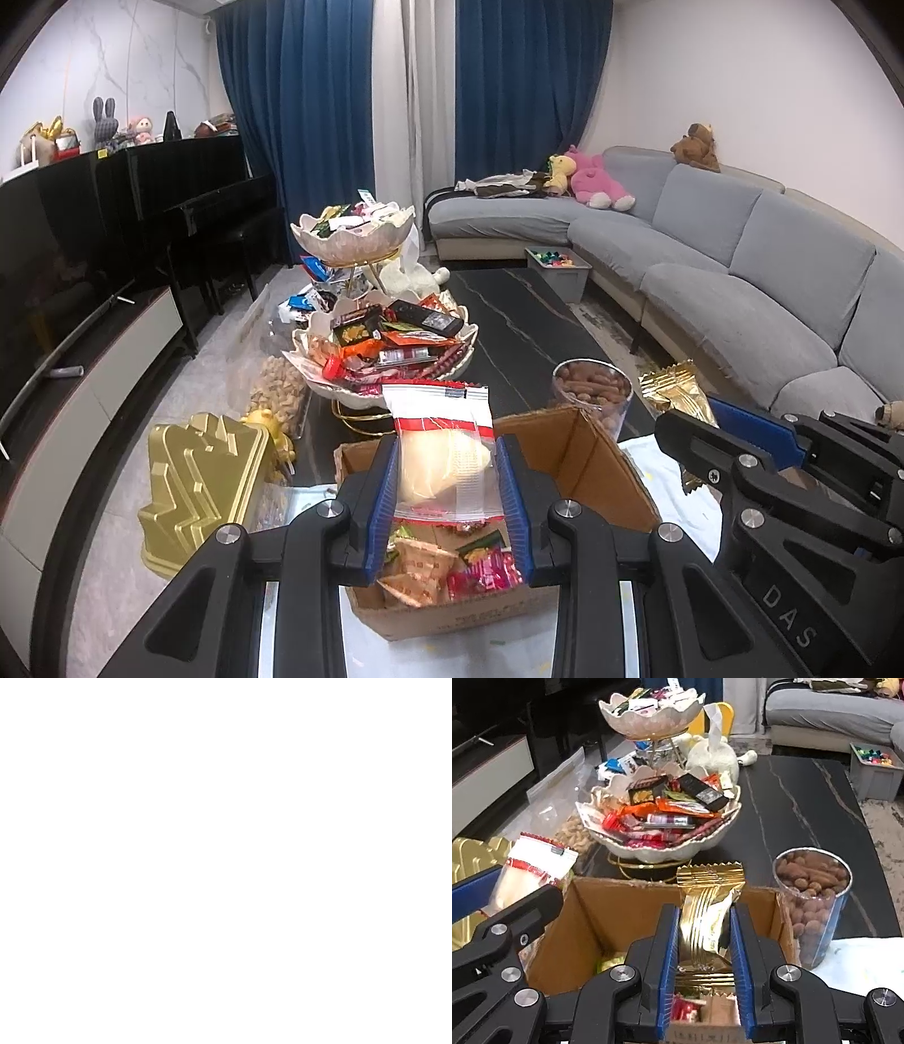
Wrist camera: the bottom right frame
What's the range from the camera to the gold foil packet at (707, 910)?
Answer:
11.8 cm
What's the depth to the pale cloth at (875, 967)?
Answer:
36.7 cm
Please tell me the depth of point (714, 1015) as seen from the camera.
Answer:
35.0 cm
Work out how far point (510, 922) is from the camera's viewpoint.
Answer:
12.0 cm
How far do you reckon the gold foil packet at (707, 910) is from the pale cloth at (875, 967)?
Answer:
38.5 cm
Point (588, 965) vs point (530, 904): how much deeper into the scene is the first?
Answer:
25.1 cm
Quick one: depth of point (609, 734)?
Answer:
204.5 cm
